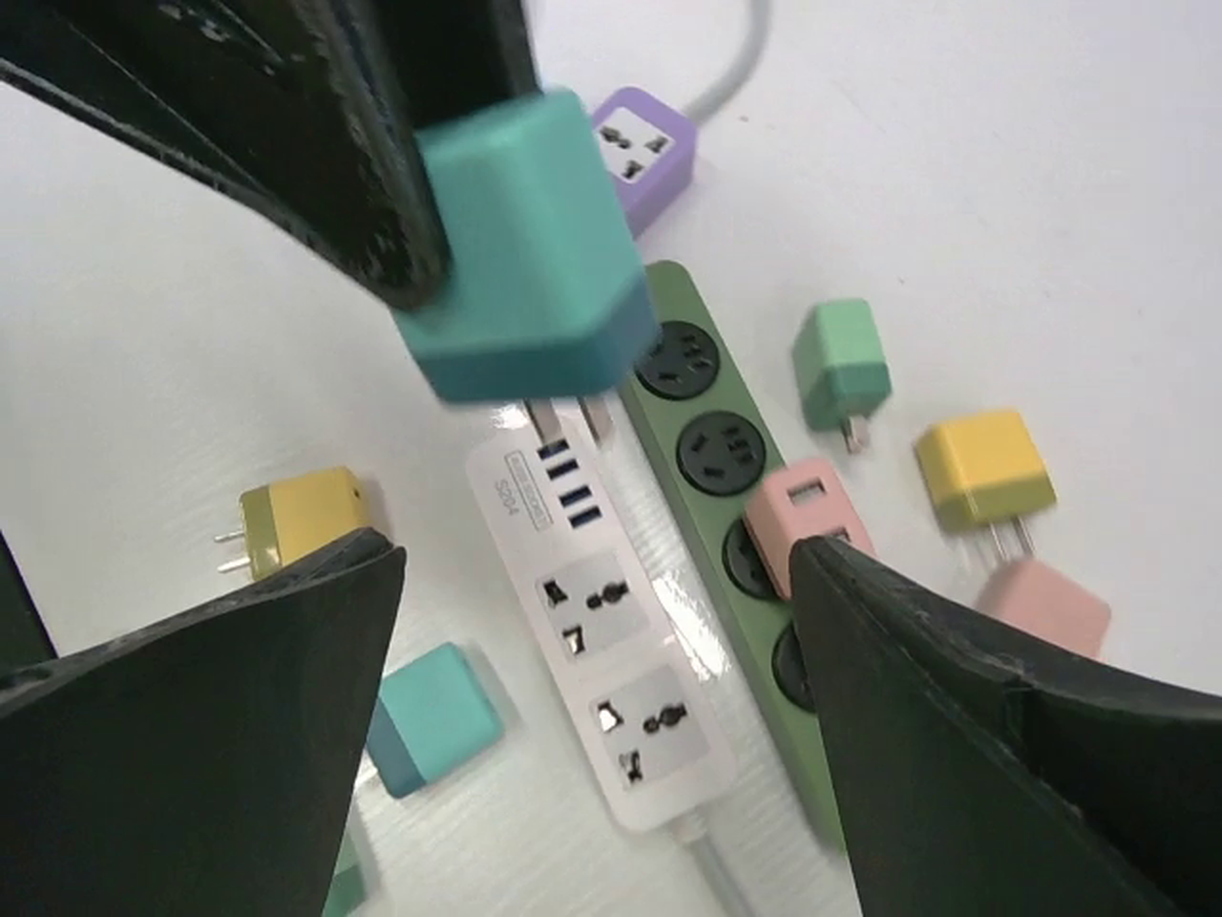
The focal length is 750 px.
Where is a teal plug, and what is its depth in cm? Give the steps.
Pixel: (541, 314)
Opposite edges: (458, 121), (555, 396)
Size in pixels = √((555 - 458)² + (396 - 121)²) = 292 px
Real size ≈ 4.5 cm
Distance from the camera = focal length · real size / size in pixels = 750 · 4.5 / 292 = 11.6 cm
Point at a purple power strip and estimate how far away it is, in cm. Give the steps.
Pixel: (646, 142)
Opposite edges: (628, 88), (671, 200)
Size in pixels = √((671 - 628)² + (200 - 88)²) = 120 px
Real size ≈ 5.7 cm
Distance from the camera = focal length · real size / size in pixels = 750 · 5.7 / 120 = 35.6 cm
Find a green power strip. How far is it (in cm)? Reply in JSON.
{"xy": [684, 381], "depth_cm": 31.3}
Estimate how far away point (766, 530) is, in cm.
26.3
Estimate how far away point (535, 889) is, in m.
0.280
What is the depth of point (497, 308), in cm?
11.9
